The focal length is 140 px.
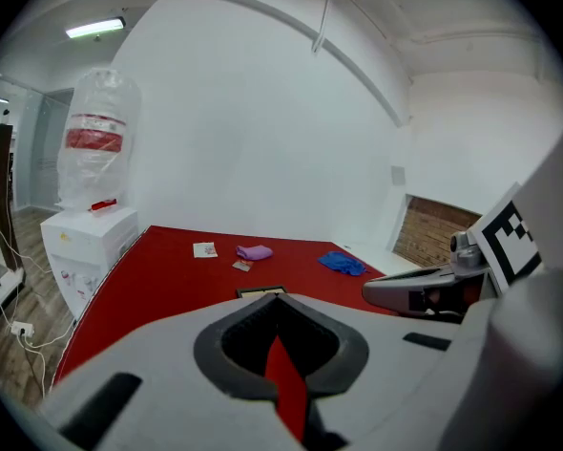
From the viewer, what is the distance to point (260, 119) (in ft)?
2.02

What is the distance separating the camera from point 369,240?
4.614 feet

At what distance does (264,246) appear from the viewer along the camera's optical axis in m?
0.73

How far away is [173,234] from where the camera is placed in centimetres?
54.2

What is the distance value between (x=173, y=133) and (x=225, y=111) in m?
0.26

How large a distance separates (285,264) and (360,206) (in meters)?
0.93

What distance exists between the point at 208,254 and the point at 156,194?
388 millimetres

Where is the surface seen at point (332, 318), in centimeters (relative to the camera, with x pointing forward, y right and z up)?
(7.1, 2.9, -5.2)

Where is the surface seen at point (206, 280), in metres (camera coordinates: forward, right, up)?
(0.376, -0.218, -0.162)

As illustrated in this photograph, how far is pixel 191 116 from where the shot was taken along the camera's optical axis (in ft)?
1.56

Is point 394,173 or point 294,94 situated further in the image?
point 394,173

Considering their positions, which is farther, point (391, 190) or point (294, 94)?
point (391, 190)

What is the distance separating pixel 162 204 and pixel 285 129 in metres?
0.73

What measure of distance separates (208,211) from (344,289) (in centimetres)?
69.8

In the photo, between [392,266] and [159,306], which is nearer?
[159,306]

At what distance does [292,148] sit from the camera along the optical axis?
2.434 ft

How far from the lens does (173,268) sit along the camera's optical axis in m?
0.36

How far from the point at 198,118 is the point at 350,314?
0.79 meters

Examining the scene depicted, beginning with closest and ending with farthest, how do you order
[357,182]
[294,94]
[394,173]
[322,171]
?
[294,94] < [322,171] < [357,182] < [394,173]

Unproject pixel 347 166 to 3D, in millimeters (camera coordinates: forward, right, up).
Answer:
(967, 489, 429)

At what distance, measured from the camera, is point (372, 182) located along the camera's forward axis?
115.4cm

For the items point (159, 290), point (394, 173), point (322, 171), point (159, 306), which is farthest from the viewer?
point (394, 173)

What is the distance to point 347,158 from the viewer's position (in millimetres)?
941
